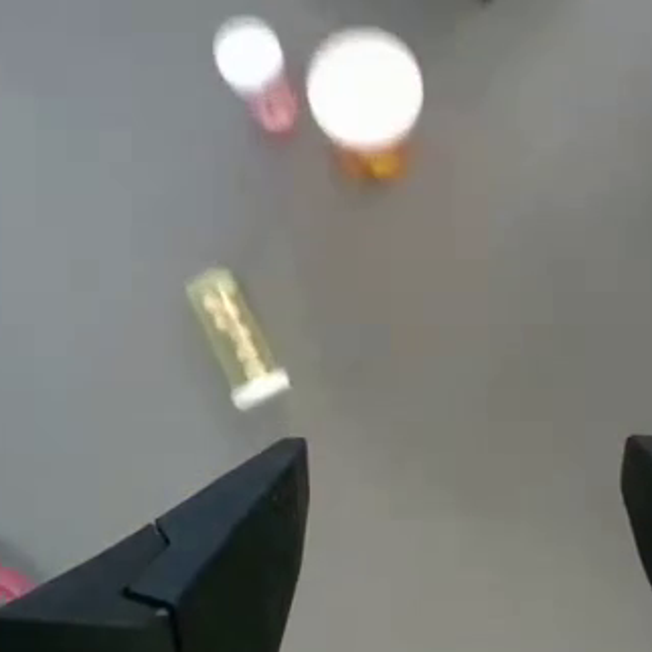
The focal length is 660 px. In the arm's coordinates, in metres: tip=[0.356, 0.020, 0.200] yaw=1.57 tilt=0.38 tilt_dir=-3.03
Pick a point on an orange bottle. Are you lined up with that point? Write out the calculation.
Orange bottle: at (365, 92)
Going straight down, the gripper lands at: (461, 412)
Gap right in the image: about -0.039 m
Gap up in the image: about 0.126 m
Image right, in the arm's axes = (cos(yaw), sin(yaw)) = (cos(1.57), sin(1.57)) = (0.001, 1.000)
Image up, in the arm's axes = (-sin(yaw), cos(yaw)) = (-1.000, 0.001)
Move = gap right * image right + gap up * image up = -0.039 * (0.001, 1.000) + 0.126 * (-1.000, 0.001) = (-0.126, -0.039) m
New position = tip + move = (0.356, 0.020) + (-0.126, -0.039) = (0.230, -0.019) m
Length of the move = sqrt((-0.126)^2 + (-0.039)^2) = 0.132 m
Lined up (within 0.02 m)? 0.132 >= 0.02, so no
